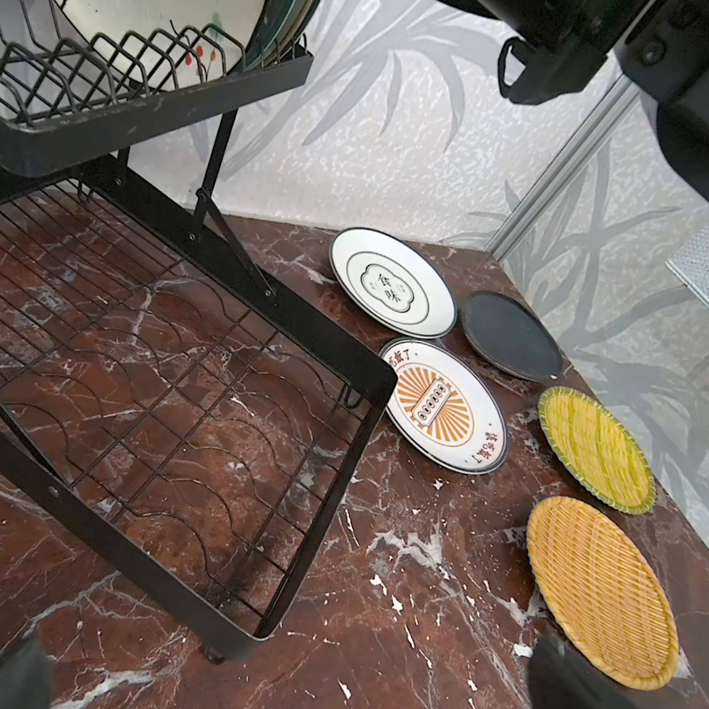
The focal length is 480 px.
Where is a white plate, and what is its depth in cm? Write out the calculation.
Position in the image: (442, 407)
Opposite edges: (380, 353), (502, 461)
Size in pixels = √((502 - 380)² + (461 - 353)²) = 163 px
Physical size ≈ 18.0 cm
Distance = focal length × physical size / size in pixels = 480 × 18.0 / 163 = 53.0 cm
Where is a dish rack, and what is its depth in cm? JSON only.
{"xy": [71, 314], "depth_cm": 44.6}
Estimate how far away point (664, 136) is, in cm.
15.9
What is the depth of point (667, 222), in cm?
71.5
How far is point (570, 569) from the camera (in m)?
0.499
